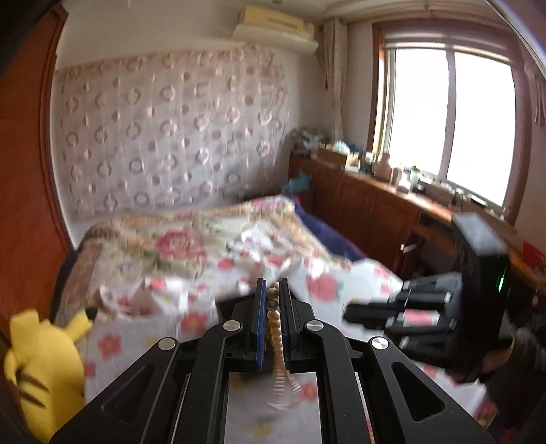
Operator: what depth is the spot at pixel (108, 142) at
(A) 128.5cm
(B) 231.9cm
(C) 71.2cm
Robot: (A) 128.5cm
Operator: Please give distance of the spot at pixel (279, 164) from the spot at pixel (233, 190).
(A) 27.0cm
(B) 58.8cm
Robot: (B) 58.8cm
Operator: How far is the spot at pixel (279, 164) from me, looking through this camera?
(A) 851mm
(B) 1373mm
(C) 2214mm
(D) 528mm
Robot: (C) 2214mm
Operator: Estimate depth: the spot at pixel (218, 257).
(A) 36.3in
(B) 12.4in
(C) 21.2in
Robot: (A) 36.3in
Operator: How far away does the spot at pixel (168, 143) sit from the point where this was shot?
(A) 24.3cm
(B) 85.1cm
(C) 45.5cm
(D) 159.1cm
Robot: (D) 159.1cm
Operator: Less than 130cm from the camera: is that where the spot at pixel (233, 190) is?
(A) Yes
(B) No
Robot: (B) No
